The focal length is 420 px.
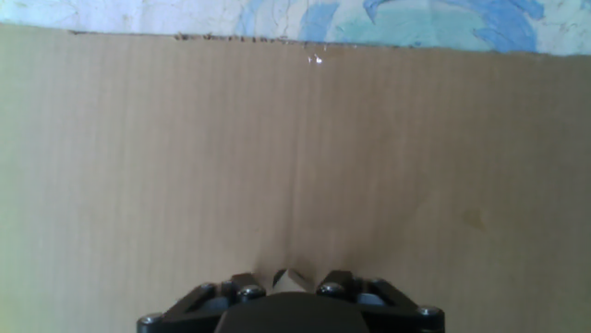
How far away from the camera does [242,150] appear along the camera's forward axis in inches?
10.52

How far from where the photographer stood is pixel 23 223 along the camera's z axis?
10.78 inches

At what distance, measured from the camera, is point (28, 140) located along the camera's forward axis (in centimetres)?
27.3

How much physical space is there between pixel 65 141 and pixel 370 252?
0.210 meters

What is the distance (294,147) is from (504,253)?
148mm

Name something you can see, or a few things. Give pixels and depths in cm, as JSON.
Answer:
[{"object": "tiny light-tan block", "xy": [295, 277], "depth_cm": 25.8}]

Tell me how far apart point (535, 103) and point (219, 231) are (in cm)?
21.4

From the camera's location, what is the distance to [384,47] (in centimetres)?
26.3

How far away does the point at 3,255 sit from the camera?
275mm

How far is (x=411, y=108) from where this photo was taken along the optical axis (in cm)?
26.2

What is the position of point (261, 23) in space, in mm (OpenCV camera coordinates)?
(-23, -89, 269)

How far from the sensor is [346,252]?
0.266 meters

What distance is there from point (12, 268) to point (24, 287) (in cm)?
1.5

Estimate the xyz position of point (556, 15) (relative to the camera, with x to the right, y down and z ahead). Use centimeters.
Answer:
(16.1, -9.2, 26.1)

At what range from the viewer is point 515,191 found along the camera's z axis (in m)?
0.261
